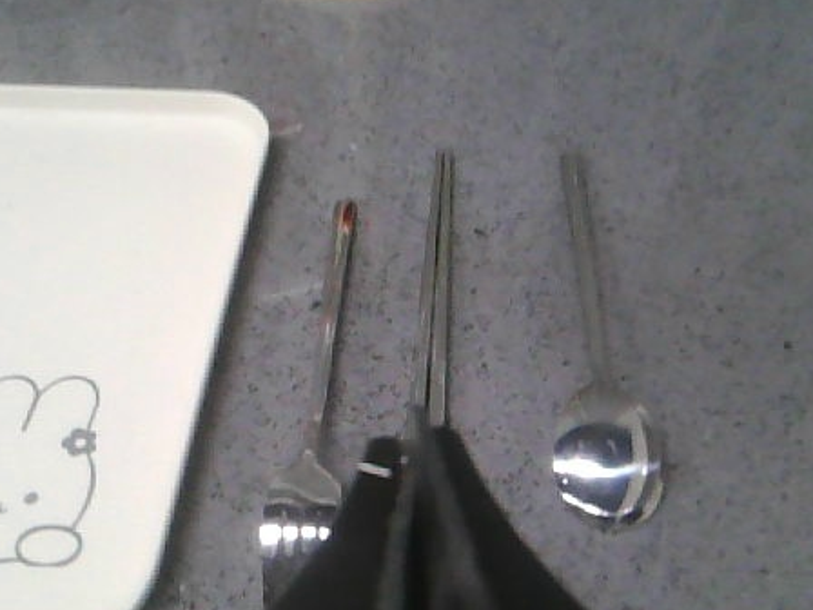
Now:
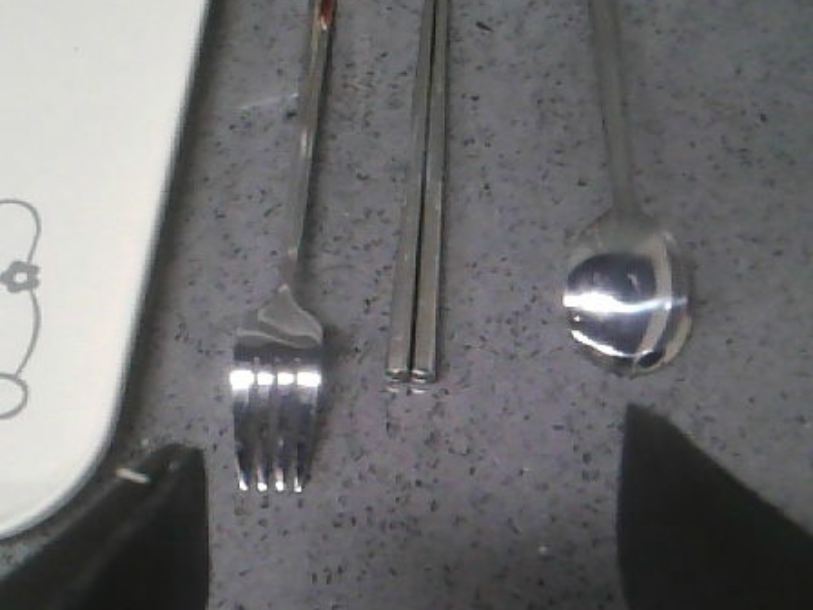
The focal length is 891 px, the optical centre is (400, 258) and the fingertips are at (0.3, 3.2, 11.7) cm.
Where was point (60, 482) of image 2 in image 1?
out of view
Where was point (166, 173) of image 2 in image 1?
[209, 353]
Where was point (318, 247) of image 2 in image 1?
[338, 417]
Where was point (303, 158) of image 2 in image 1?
[327, 341]
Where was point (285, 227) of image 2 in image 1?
[310, 399]
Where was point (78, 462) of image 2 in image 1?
[124, 605]
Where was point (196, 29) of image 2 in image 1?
[239, 235]
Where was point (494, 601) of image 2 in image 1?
out of view
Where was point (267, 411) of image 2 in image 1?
[292, 559]
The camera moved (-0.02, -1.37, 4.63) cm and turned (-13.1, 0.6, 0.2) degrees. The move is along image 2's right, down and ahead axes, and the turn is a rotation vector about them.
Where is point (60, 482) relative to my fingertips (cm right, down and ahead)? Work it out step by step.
Same point in image 1: out of view, so can't triangulate
Estimated depth ≈ 22.8 cm
Right of the camera = (x - centre x) × depth / focal length = (60 - 400) × 22.8 / 891 = -8.7 cm
Down from the camera = (y - centre y) × depth / focal length = (482 - 258) × 22.8 / 891 = 5.7 cm
Offset = (right, down, depth) - fingertips = (-8.7, 5.7, 22.8) - (0.3, 3.2, 11.7) = (-9.0, 2.5, 11.1) cm
Would the fingertips close on that exact spot? no
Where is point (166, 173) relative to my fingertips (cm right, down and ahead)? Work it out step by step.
Same point in image 1: (209, 353)
Lens distortion: small
With the camera's turn undone = (209, 353) rotated by (13.1, -0.6, -0.2) degrees = (199, 149)
Shift in x = 199 - 166 = 33 px
Pixels from centre = 199 - 400 = -201 px
Depth = (focal length × move right - pixels from centre × move ahead) / shift = (891 × (-0.02) - (-201) × 4.63) / 33 = (-17.82 - (-930.63)) / 33 = 912.81 / 33 = 27.7 cm
Right of the camera = (x - centre x) × depth / focal length = (166 - 400) × 27.7 / 891 = -7.3 cm
Down from the camera = (y - centre y) × depth / focal length = (173 - 258) × 27.7 / 891 = -2.6 cm
Offset = (right, down, depth) - fingertips = (-7.3, -2.6, 27.7) - (0.3, 3.2, 11.7) = (-7.6, -5.8, 16.0) cm
Would the fingertips close on that exact spot? no
